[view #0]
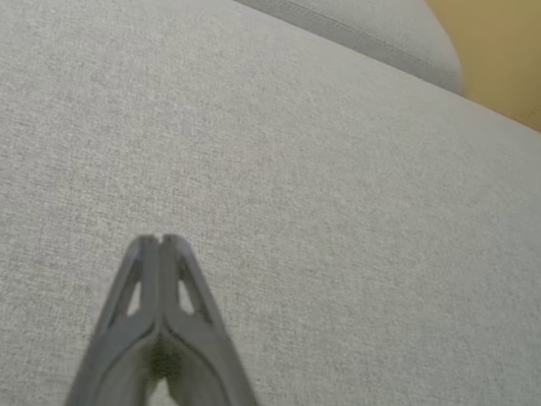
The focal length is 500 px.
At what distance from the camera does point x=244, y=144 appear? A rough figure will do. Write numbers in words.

Eleven inches

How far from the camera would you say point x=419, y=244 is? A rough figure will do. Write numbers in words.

Twelve inches

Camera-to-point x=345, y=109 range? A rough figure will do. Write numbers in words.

Fifteen inches

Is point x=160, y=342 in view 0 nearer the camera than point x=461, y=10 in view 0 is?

Yes

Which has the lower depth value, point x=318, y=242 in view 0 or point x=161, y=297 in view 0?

Point x=161, y=297 in view 0

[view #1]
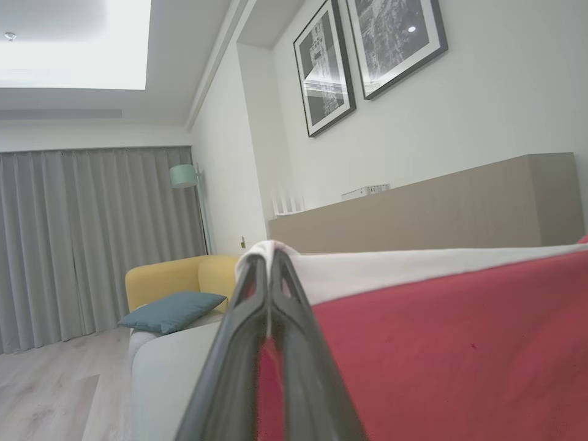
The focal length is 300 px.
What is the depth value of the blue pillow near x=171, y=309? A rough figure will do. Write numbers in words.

Sixty-five inches

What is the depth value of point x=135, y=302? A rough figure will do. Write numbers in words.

One hundred inches

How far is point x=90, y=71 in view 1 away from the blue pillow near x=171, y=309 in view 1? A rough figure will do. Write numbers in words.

Ninety inches

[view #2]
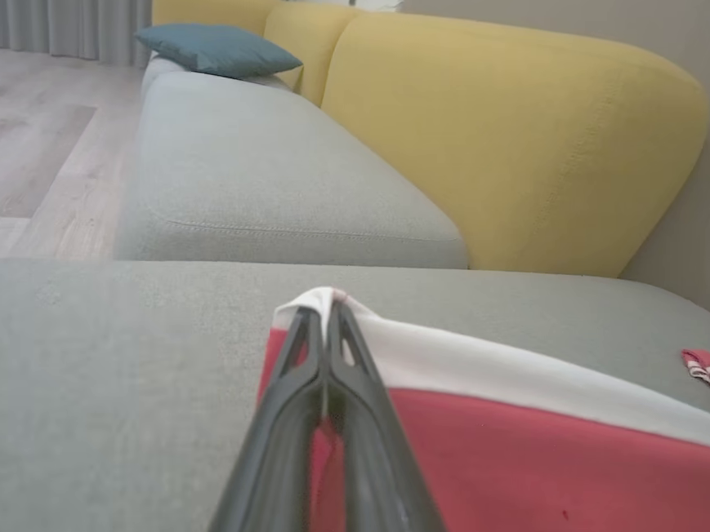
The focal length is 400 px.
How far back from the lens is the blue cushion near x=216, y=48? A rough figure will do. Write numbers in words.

Fifty-five inches

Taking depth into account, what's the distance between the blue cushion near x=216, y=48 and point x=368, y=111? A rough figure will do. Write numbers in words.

Twenty-six inches

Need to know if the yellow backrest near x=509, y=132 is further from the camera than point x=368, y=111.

No

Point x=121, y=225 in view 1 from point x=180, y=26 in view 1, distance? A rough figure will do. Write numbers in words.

Eighty-seven inches

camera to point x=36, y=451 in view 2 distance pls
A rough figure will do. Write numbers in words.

Seven inches

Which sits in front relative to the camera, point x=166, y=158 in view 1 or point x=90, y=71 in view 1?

Point x=90, y=71 in view 1

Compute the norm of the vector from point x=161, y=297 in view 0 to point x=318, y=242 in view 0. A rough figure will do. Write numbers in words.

Seven inches

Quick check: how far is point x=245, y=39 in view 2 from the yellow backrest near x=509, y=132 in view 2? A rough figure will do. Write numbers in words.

Fifty inches

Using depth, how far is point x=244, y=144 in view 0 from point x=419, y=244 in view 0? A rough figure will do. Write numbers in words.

Five inches

